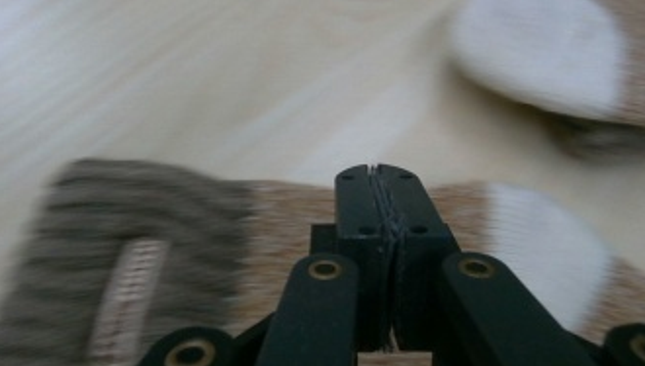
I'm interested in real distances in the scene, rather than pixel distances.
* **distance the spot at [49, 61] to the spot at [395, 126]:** 0.151 m.
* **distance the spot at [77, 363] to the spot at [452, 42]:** 0.176 m.
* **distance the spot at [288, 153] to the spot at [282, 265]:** 0.045 m.
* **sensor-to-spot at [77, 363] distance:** 0.136 m.
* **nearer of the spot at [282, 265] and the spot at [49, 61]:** The spot at [282, 265].
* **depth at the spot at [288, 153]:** 0.171 m.
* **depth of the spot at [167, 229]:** 0.155 m.
